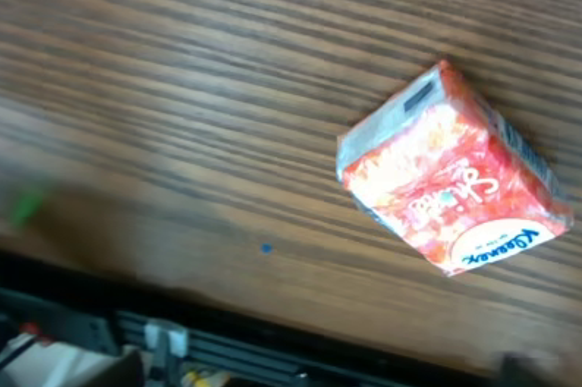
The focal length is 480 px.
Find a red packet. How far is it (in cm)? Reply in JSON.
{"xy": [443, 172], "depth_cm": 16.0}
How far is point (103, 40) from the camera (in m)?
0.18
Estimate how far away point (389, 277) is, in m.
0.25
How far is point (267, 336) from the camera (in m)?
0.31
